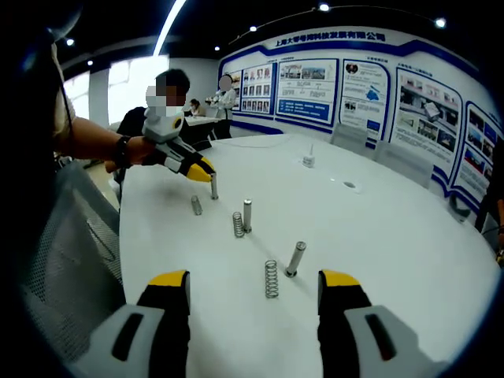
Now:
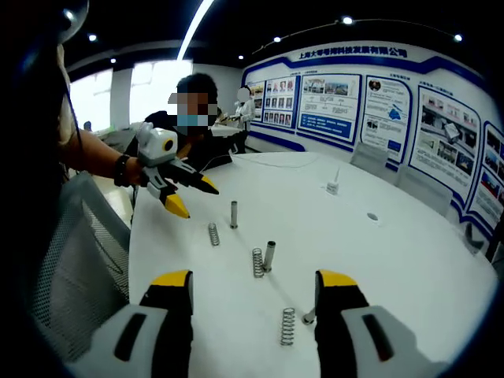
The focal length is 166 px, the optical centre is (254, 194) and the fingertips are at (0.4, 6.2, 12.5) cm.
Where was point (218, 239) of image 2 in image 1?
[201, 209]
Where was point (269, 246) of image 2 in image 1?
[246, 205]
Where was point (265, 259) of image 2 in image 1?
[244, 219]
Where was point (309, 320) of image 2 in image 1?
[292, 272]
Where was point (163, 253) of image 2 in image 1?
[150, 227]
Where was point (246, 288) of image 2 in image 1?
[229, 250]
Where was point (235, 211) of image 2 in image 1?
[214, 185]
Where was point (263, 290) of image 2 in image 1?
[245, 248]
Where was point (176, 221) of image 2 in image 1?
[161, 198]
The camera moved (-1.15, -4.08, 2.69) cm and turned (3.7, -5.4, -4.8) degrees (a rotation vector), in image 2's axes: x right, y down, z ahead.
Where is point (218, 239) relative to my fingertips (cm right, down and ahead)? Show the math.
Same point in image 1: (201, 209)
Lens distortion: too large to triangulate
Estimated depth ≈ 29.1 cm
Right of the camera ≈ -6.6 cm
Down from the camera ≈ 8.2 cm
Offset = (right, down, depth) - fingertips = (-6.6, 8.2, 29.1) - (0.4, 6.2, 12.5) = (-7.0, 2.0, 16.6) cm
Between the fingers? no
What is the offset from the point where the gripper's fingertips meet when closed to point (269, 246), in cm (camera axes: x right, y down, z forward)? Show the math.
Same point in image 1: (246, 205)
Lens distortion: too large to triangulate
Estimated depth ≈ 21.6 cm
Right of the camera ≈ 2.0 cm
Down from the camera ≈ 7.0 cm
Offset = (right, down, depth) - fingertips = (2.0, 7.0, 21.6) - (0.4, 6.2, 12.5) = (1.6, 0.8, 9.1) cm
Between the fingers? no
